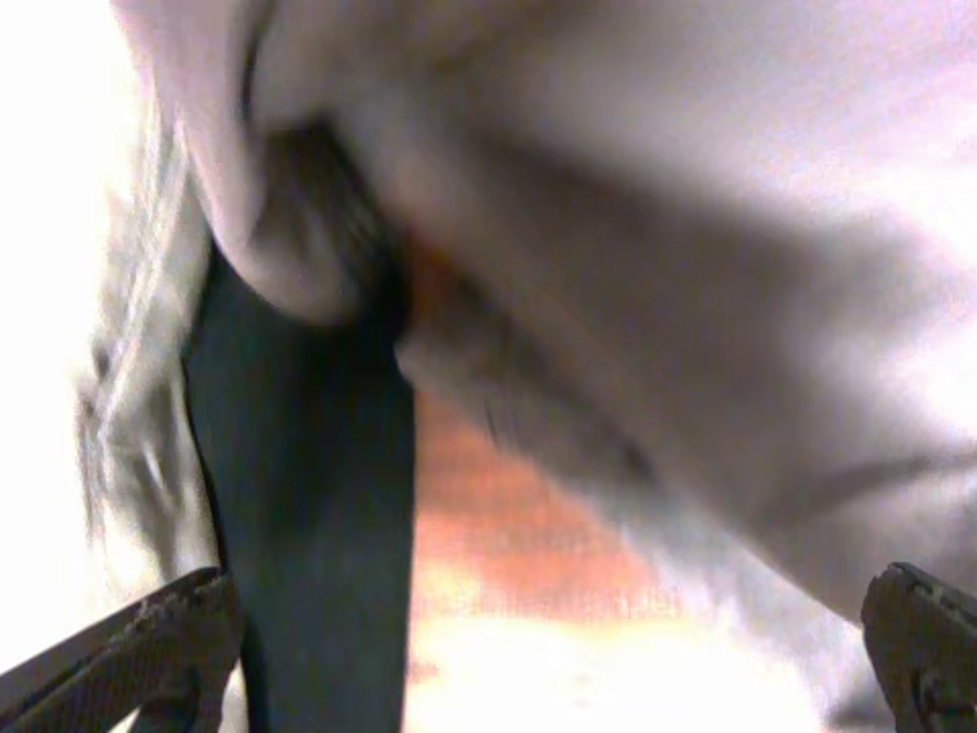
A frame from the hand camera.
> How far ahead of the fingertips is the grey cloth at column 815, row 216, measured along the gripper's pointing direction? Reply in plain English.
Projected onto the approach axis, the distance from the fingertips to the grey cloth at column 815, row 216 comes to 10.0 cm.
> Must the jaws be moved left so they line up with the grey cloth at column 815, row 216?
no
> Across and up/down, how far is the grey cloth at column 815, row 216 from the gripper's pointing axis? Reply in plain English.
The alignment correction needed for the grey cloth at column 815, row 216 in gripper coordinates is 6.8 cm to the right and 3.2 cm up.
